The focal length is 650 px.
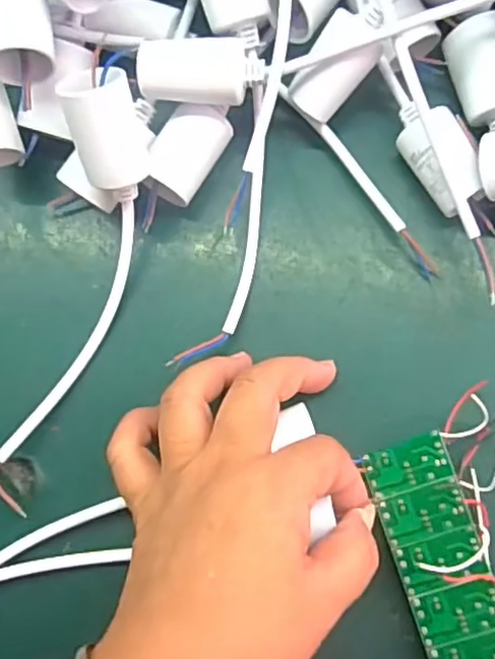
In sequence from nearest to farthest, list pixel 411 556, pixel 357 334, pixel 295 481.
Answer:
pixel 295 481 < pixel 411 556 < pixel 357 334

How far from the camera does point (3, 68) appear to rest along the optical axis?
0.924 ft

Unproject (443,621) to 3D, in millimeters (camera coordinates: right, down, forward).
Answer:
(81, 120, 266)

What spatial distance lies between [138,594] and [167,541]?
21mm

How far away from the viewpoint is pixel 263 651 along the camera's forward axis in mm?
217

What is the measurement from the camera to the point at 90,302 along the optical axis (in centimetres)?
31.6

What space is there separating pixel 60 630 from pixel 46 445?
0.263ft

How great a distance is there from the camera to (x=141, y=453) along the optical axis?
274mm

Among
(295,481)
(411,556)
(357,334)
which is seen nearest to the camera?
(295,481)

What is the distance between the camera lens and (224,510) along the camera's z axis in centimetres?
23.2

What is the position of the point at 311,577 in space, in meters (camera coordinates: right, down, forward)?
(0.023, 0.088, 0.232)

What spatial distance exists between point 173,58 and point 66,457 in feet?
0.611

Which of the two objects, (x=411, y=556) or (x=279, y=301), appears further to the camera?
(x=279, y=301)

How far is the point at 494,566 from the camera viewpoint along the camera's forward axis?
0.276 m

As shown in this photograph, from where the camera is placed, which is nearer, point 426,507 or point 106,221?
point 426,507

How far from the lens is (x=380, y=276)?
303 millimetres

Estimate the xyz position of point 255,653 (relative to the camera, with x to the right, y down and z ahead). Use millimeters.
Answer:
(3, 105, 215)

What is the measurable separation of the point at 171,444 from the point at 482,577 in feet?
0.455

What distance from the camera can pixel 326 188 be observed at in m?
0.312

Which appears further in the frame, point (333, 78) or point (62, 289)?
point (62, 289)

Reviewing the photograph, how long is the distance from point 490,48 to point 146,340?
0.678ft

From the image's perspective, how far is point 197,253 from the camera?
315mm

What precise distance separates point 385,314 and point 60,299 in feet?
0.505
